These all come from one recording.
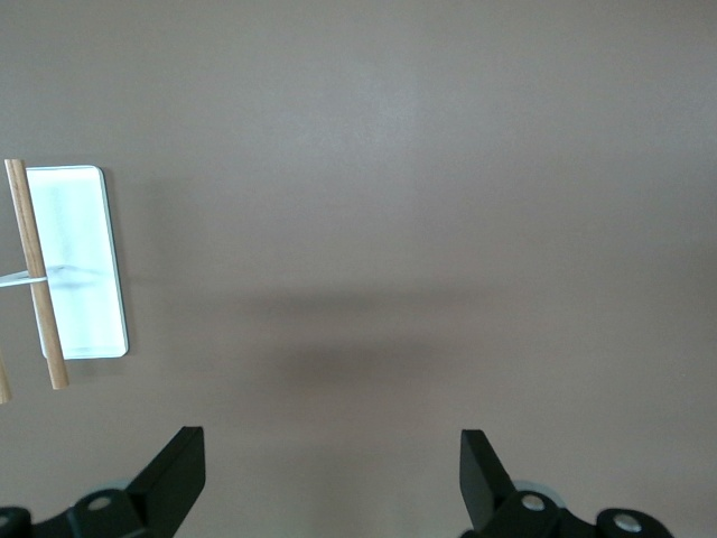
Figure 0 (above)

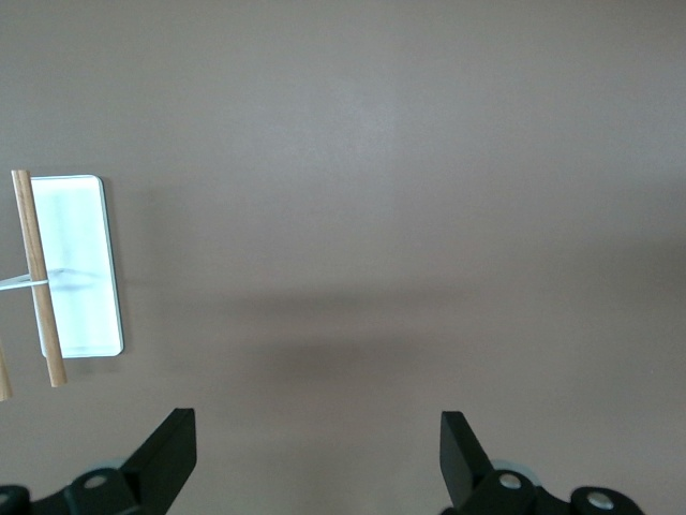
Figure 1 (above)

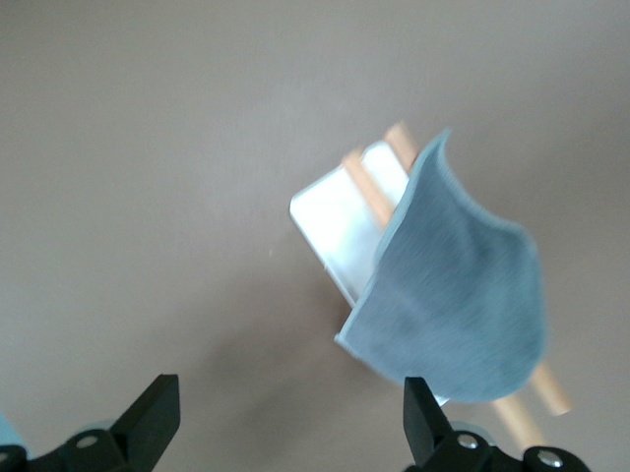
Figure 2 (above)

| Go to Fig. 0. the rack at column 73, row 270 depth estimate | 54.3cm |
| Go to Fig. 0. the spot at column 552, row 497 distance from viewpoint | 61.1cm |
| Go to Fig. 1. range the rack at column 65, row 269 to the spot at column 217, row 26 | 37.2cm |
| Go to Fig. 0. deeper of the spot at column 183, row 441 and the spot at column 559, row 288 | The spot at column 559, row 288 |
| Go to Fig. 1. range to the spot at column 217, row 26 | 50.6cm |
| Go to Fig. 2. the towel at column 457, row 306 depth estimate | 24.2cm |
